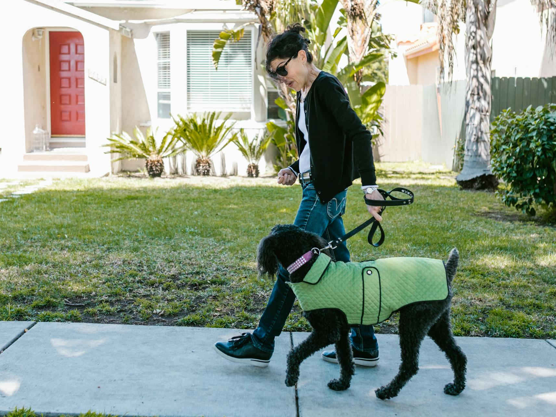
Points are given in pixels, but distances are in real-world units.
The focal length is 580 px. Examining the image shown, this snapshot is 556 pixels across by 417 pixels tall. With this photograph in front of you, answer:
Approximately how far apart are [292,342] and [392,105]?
46.6 feet

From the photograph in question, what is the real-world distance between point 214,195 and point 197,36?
5.10 metres

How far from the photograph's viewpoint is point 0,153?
44.4 feet

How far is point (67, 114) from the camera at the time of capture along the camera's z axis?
1488cm

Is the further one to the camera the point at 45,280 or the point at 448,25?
the point at 448,25

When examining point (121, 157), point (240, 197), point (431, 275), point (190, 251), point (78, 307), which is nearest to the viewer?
point (431, 275)

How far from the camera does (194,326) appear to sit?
13.9ft

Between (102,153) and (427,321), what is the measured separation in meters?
11.4

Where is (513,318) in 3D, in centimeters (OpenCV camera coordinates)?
(179, 84, 447)

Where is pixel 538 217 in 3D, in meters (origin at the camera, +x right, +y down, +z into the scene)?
(3.74, 0.13, 8.46)

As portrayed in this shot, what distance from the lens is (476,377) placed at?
3.49 m

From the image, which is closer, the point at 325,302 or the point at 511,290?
the point at 325,302

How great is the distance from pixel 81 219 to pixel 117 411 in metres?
5.34

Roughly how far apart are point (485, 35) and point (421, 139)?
6651 millimetres

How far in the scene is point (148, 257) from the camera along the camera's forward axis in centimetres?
599

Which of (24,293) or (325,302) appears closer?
(325,302)

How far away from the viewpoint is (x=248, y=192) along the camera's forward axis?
10.7m

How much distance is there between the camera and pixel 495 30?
53.4ft

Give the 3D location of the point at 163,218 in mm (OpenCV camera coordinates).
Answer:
(-1583, 133, 8089)

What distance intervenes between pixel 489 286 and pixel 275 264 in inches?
112

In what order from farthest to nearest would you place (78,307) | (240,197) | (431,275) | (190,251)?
(240,197) > (190,251) > (78,307) > (431,275)

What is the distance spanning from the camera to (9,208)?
8.61 metres

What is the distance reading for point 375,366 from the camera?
3.62 metres
